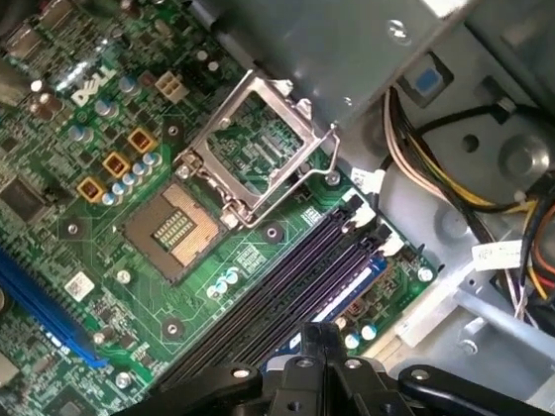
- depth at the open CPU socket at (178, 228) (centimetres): 20.9
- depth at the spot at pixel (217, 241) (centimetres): 20.9
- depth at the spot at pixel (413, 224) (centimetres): 21.7
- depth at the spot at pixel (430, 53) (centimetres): 21.3
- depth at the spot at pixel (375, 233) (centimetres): 19.1
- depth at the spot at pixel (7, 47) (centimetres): 19.9
